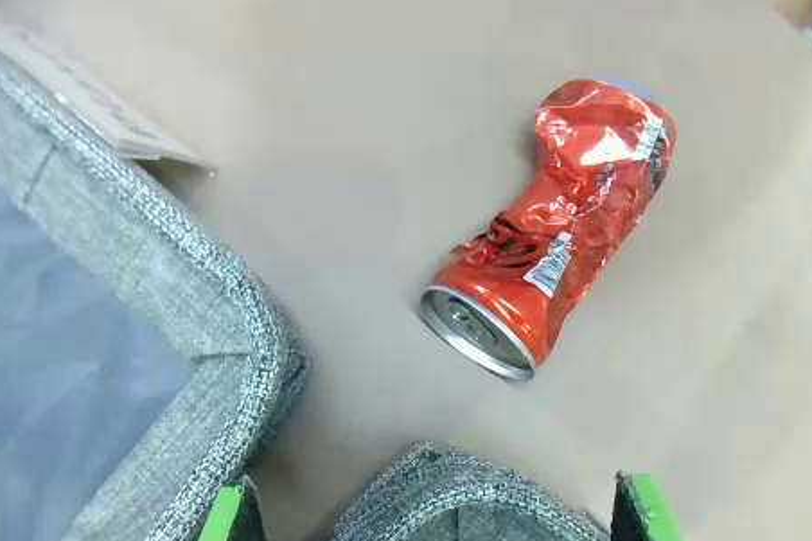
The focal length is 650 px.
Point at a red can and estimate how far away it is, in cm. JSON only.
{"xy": [557, 230], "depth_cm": 23.6}
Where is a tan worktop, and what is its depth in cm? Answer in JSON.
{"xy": [383, 44], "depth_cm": 27.6}
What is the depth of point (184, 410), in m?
0.23
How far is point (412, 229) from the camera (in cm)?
26.7
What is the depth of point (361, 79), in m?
0.27
